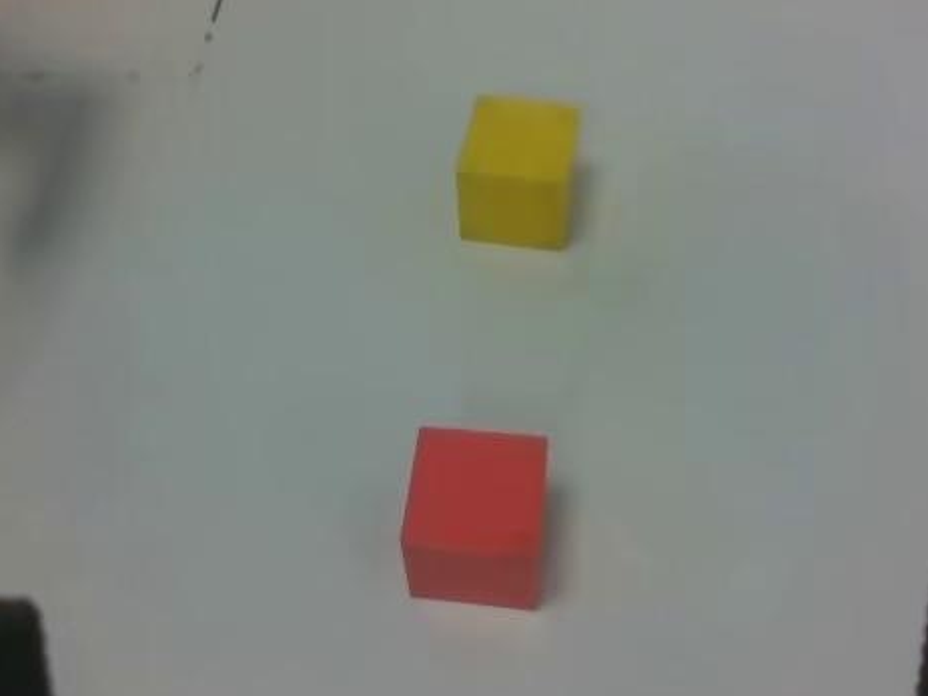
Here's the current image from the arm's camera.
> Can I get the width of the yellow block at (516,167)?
4.1 cm
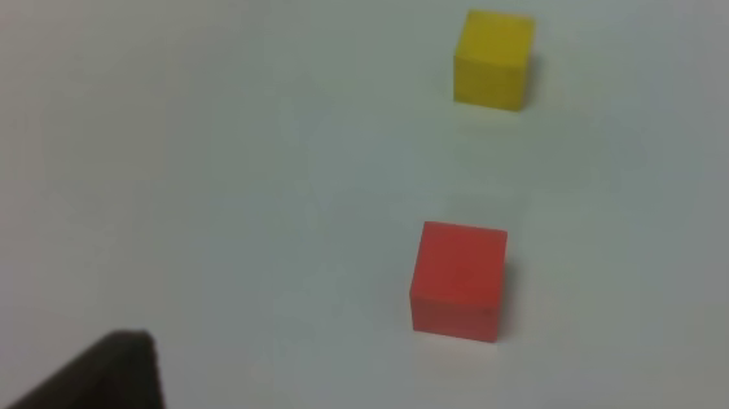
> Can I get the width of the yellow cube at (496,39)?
4.1 cm
